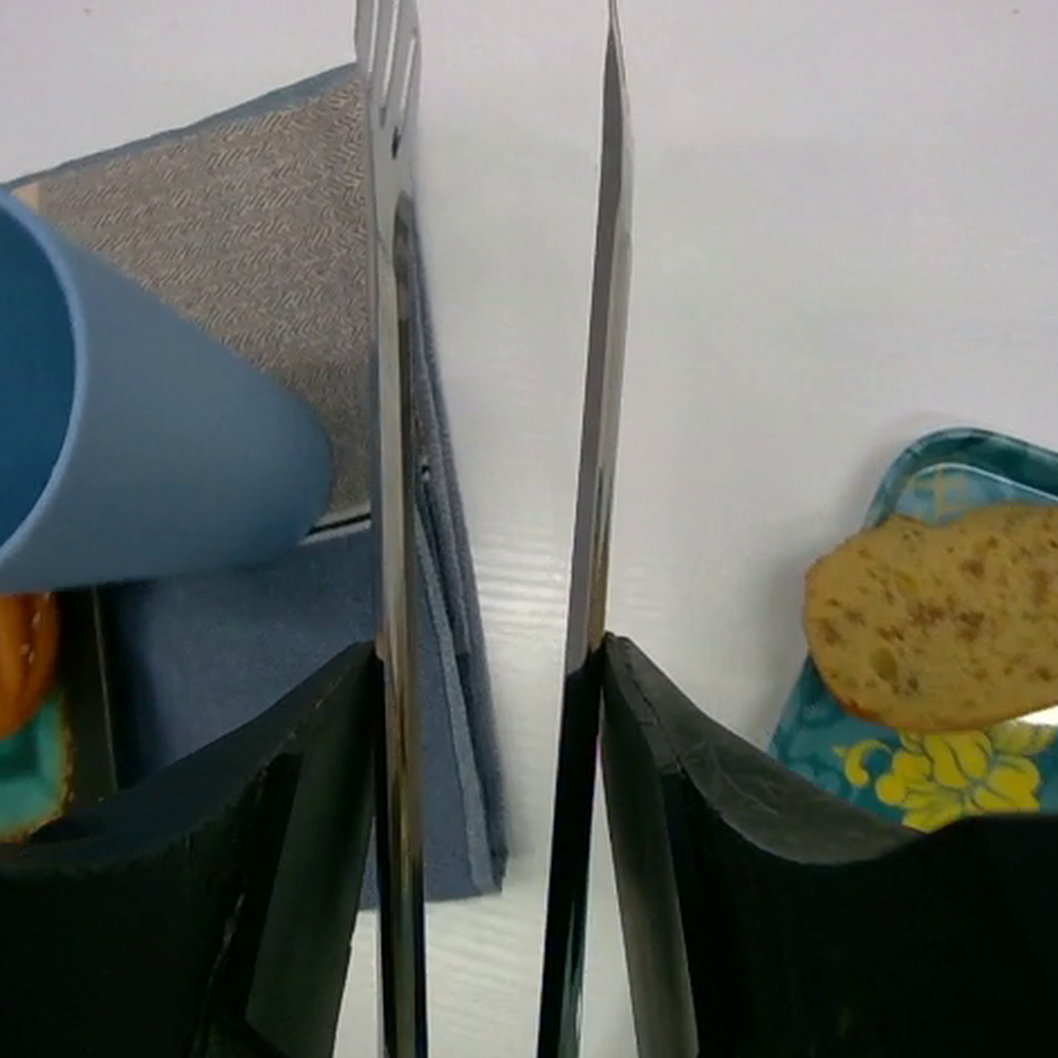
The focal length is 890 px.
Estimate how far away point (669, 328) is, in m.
0.285
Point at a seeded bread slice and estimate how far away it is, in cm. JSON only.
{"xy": [1012, 613], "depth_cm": 22.4}
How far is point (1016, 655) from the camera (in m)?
0.218
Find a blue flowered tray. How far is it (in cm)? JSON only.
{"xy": [922, 774], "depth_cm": 25.0}
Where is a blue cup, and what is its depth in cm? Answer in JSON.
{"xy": [25, 393], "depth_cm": 23.8}
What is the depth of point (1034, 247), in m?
0.269
